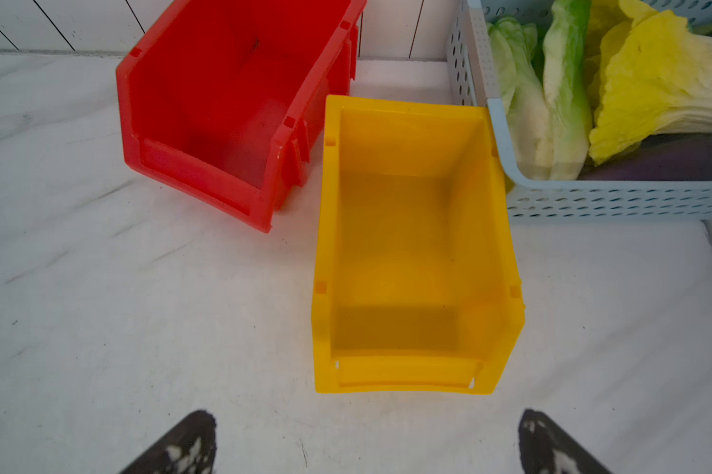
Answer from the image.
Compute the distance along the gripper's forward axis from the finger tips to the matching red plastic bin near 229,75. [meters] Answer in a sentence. Along the tool axis, the matching red plastic bin near 229,75 sits beyond the tool tip by 0.273 m.
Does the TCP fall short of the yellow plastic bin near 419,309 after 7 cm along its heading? Yes
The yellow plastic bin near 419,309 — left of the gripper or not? No
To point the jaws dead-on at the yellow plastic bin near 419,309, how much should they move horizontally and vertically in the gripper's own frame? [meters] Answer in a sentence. To line the gripper up with the yellow plastic bin near 419,309 in its own frame, it should move 0.040 m right and 0.067 m down.
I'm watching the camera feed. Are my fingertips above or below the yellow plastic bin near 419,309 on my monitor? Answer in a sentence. The fingertips appear below the yellow plastic bin near 419,309 in the photo.
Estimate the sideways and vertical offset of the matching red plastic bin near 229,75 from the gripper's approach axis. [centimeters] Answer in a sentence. The in-plane displacement from the gripper axis to the matching red plastic bin near 229,75 amounts to 13.2 cm left and 8.9 cm up.
